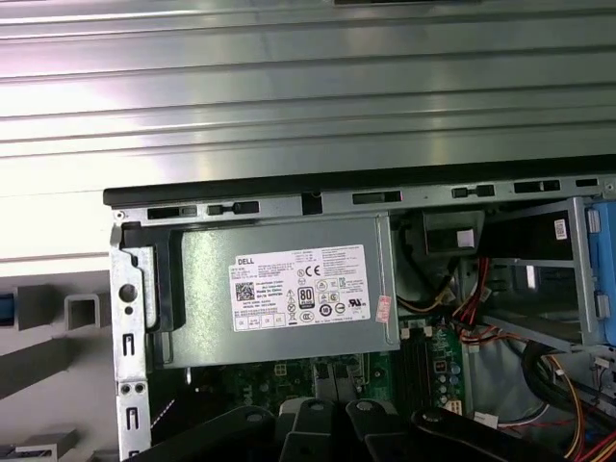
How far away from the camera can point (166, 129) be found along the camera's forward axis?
1.243 feet

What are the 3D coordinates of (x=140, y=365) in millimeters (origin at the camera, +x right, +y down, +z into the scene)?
(-87, 67, 197)

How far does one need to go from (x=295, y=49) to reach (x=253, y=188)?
0.243 m

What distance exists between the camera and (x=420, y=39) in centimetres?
38.9

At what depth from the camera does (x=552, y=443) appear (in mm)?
367

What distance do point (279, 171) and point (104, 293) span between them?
0.644 ft

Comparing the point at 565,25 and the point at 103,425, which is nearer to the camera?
the point at 103,425

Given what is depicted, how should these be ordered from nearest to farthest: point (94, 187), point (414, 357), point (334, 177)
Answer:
point (334, 177), point (414, 357), point (94, 187)

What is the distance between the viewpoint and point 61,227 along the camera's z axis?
0.372 meters

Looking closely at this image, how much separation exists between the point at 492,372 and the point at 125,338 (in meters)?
0.334

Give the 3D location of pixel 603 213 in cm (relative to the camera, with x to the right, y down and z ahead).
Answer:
(16.7, -1.3, 21.3)

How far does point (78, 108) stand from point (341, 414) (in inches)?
15.79

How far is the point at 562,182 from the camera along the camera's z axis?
214mm

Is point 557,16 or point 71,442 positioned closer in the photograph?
point 71,442

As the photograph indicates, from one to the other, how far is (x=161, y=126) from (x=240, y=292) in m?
0.242

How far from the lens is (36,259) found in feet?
1.214

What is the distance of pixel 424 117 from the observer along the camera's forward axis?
1.266ft

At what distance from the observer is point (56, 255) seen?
1.216ft

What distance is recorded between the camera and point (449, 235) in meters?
0.223

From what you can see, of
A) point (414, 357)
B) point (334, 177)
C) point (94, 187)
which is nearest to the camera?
point (334, 177)

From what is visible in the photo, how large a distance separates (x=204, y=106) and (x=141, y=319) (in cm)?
25.3

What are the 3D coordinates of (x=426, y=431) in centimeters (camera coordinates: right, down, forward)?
(3.1, 5.1, 9.9)

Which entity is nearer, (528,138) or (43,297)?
(43,297)
